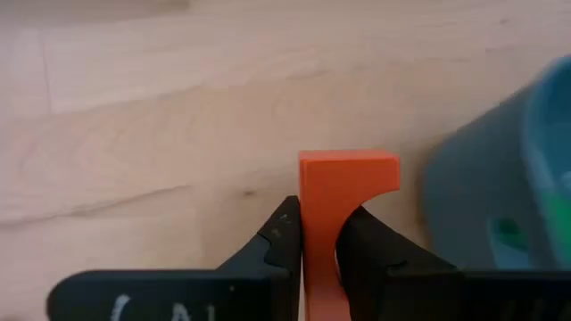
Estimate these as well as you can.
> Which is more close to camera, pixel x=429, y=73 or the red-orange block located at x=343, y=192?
the red-orange block located at x=343, y=192
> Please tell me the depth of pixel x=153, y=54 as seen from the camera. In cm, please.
14.4 centimetres
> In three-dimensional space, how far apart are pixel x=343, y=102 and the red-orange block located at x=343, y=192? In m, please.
0.088 metres
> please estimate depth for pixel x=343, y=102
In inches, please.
6.1 inches
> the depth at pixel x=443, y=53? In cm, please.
17.0 centimetres
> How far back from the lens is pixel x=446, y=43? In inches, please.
6.7 inches
